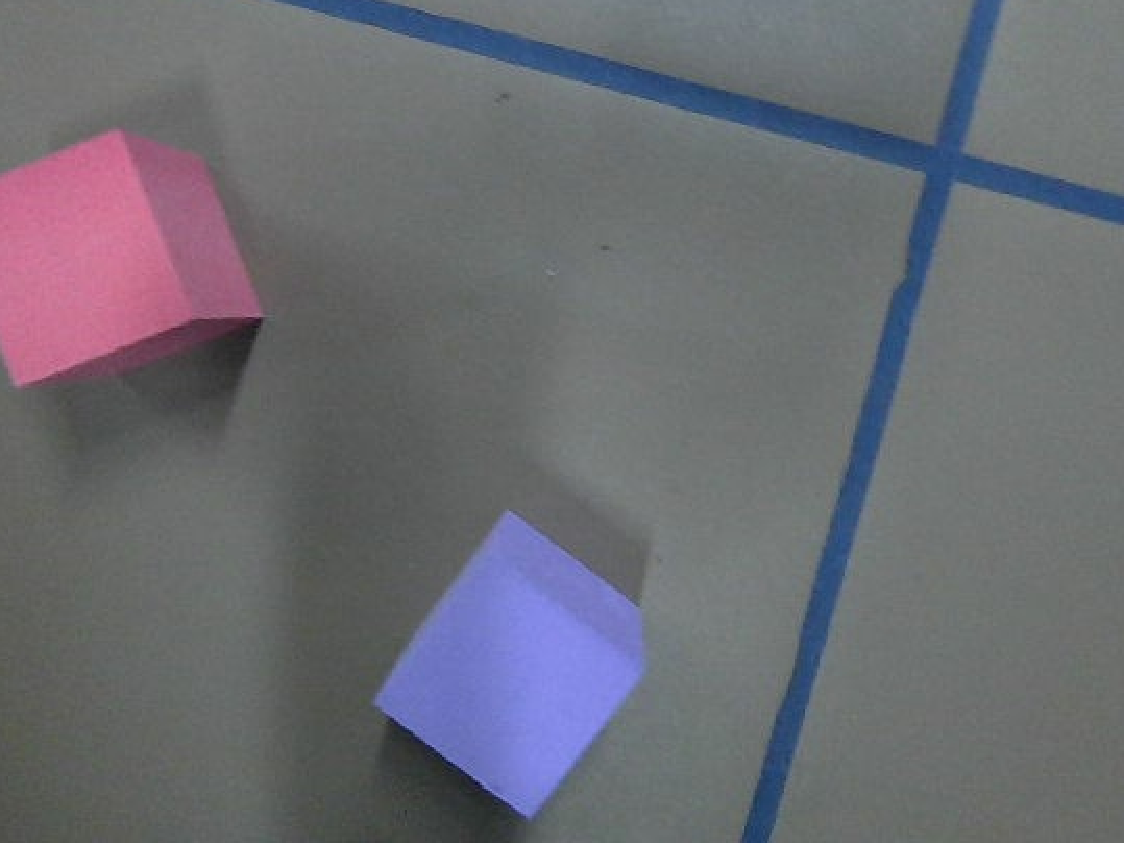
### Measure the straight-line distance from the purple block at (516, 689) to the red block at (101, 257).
181mm

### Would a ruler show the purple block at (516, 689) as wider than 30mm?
yes

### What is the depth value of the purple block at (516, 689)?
289mm

